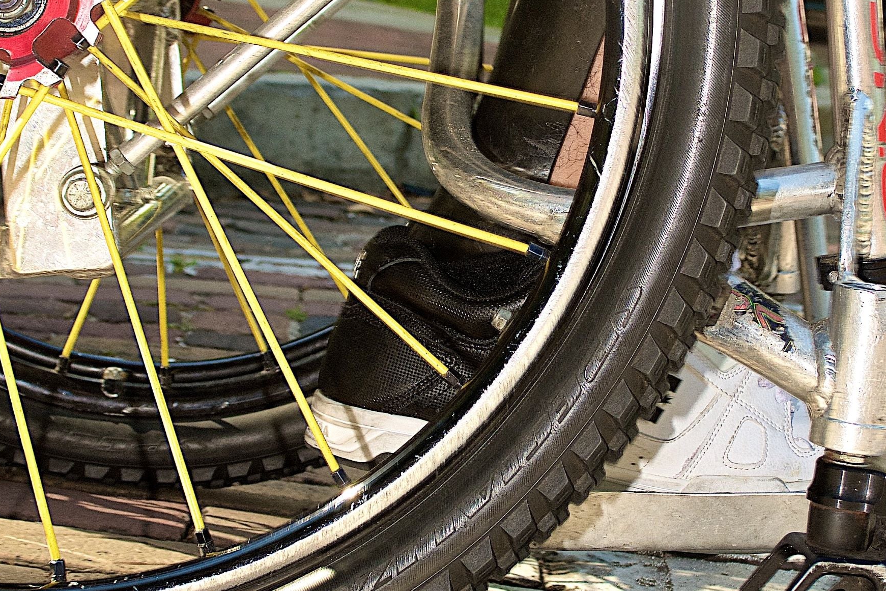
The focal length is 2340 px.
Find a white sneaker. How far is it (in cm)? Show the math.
Pixel: (725, 434)
Opposite edges: (641, 428), (817, 446)
Span in the image = sqrt((817 - 641)**2 + (446 - 428)**2) = 177 px
Real span ~ 9.3 cm
Depth = focal length * real span / span in the image = 2340 * 9.3 / 177 = 122.9 cm
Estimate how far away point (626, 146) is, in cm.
91.5
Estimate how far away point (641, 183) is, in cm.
91.4
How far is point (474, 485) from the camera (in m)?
0.922
